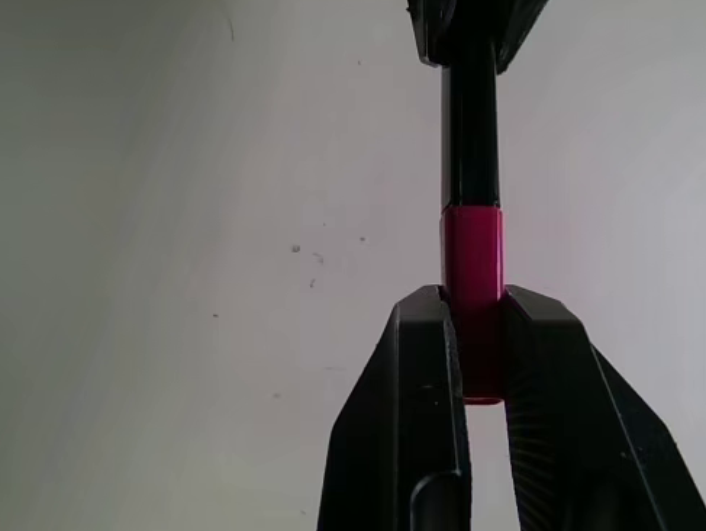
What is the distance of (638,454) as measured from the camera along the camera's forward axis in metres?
0.060

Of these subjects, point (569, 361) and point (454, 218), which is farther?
point (454, 218)

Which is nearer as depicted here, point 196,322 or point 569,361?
point 569,361

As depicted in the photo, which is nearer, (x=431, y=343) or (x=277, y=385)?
(x=431, y=343)

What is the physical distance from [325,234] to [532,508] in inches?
4.09

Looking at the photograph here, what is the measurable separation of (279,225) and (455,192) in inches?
2.86

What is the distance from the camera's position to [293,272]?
0.156 meters

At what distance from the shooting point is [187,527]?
12.7 centimetres

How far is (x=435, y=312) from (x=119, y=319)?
87 millimetres

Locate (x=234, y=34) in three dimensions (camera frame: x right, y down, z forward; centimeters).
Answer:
(-3.5, -6.8, 17.0)

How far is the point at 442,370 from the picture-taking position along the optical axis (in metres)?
0.069

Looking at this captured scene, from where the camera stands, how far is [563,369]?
2.70 inches

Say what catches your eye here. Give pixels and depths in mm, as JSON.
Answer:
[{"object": "tiny red-pink plastic tube cap", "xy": [473, 266], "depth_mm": 93}]

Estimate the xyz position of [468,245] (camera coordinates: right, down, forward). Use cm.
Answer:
(1.9, -0.3, 9.4)

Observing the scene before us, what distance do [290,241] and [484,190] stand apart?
74 mm

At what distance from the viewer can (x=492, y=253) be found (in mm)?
94

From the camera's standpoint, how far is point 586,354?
0.232 feet

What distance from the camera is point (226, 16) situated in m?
0.171
